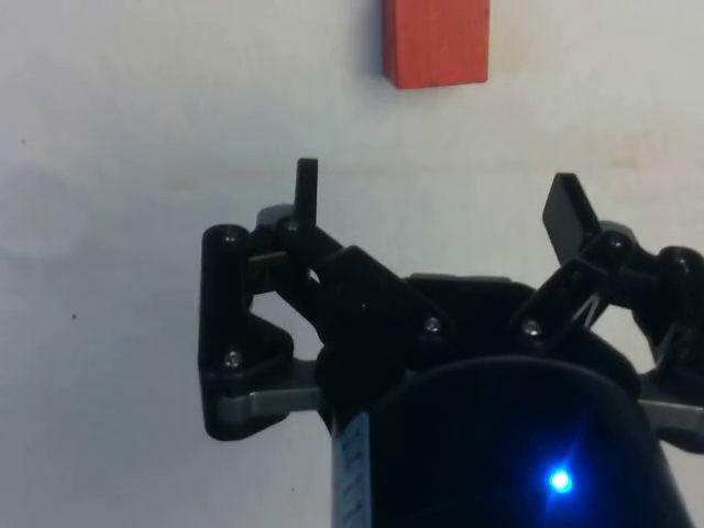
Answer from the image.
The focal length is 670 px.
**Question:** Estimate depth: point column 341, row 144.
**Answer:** approx. 405 mm

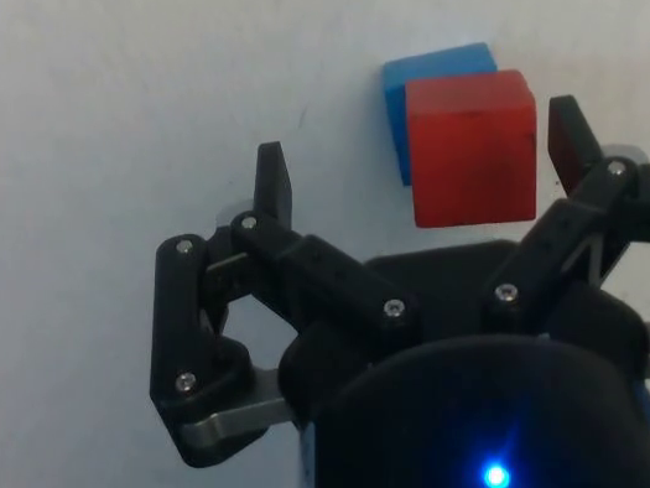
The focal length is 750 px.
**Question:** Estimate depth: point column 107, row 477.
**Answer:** approx. 516 mm

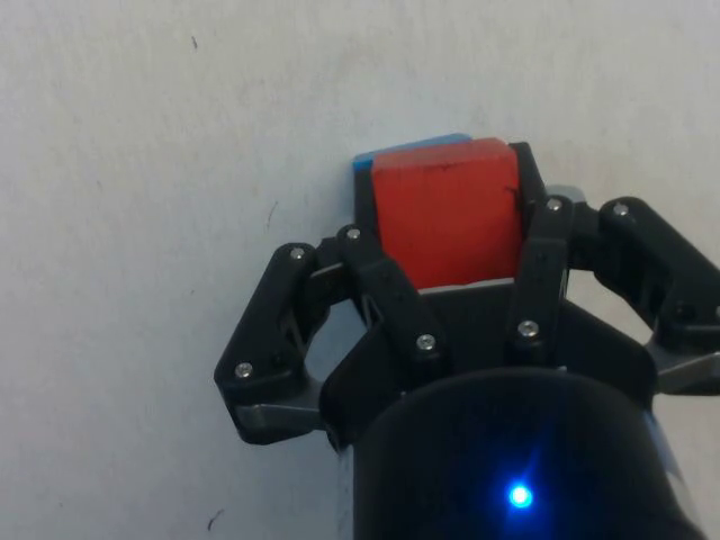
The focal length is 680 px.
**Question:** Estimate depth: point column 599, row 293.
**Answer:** approx. 343 mm

